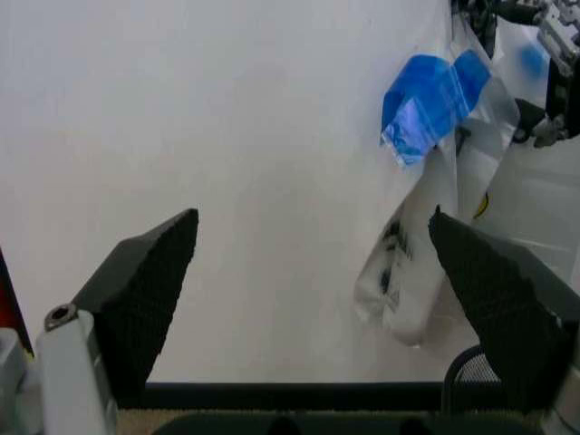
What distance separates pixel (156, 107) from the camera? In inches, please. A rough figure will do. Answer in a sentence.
Pixel (156, 107) lies at roughly 18 inches from the camera.
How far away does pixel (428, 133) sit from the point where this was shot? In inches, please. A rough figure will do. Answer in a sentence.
Pixel (428, 133) appears at a camera distance of 14 inches.
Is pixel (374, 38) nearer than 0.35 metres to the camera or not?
No
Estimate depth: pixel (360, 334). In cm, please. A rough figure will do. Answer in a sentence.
Measured from the camera, pixel (360, 334) is 56 centimetres away.
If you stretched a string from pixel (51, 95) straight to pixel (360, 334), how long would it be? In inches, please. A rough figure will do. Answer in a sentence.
Measured point to point, pixel (51, 95) and pixel (360, 334) are 24 inches apart.
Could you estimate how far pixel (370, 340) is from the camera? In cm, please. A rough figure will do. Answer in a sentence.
Pixel (370, 340) has a depth from the camera of 57 centimetres.
